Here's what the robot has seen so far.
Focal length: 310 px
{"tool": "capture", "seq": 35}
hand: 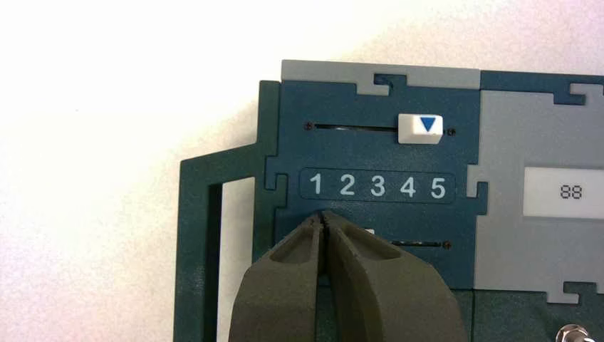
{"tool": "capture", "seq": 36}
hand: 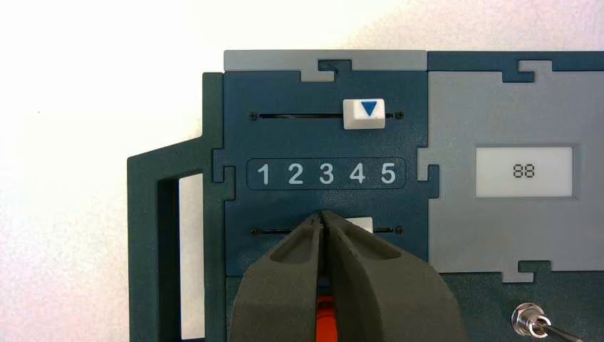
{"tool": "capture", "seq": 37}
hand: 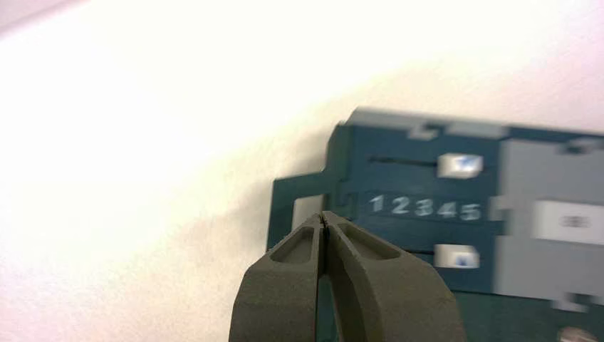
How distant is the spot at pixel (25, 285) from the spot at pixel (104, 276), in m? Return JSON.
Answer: {"answer_m": 0.073}
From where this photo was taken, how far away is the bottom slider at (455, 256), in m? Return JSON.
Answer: {"answer_m": 0.193}
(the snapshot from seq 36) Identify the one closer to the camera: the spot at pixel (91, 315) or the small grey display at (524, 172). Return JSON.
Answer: {"answer": "small grey display at (524, 172)"}
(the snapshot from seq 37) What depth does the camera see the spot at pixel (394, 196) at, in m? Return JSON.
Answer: {"answer_m": 0.202}
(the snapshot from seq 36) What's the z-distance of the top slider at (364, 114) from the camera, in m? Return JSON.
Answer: {"answer_m": 0.137}
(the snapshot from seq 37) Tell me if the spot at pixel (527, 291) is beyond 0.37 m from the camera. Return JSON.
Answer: {"answer": false}
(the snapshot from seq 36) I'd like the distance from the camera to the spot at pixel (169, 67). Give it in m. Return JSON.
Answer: {"answer_m": 0.237}
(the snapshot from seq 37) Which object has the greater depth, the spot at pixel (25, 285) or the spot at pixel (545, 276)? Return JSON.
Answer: {"answer": "spot at pixel (25, 285)"}
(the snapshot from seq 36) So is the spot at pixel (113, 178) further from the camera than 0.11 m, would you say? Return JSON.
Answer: {"answer": true}
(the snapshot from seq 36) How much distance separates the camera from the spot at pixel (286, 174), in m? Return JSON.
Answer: {"answer_m": 0.151}
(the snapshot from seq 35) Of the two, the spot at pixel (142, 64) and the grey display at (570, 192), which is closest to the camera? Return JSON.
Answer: {"answer": "grey display at (570, 192)"}
